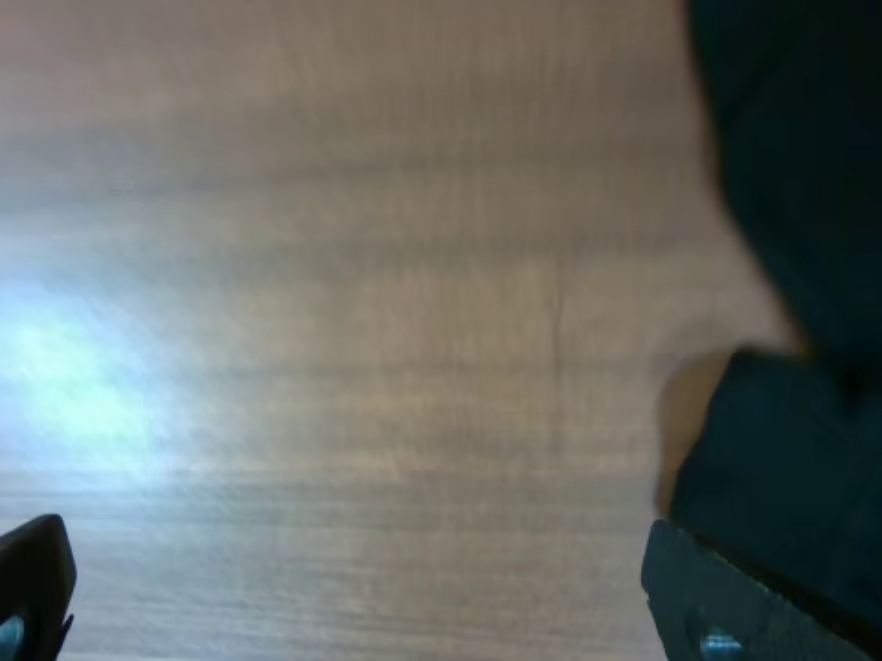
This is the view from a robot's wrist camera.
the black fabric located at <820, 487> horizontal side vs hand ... right
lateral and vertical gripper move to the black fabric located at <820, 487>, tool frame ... right by 19 centimetres and down by 9 centimetres
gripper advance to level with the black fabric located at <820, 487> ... 13 centimetres
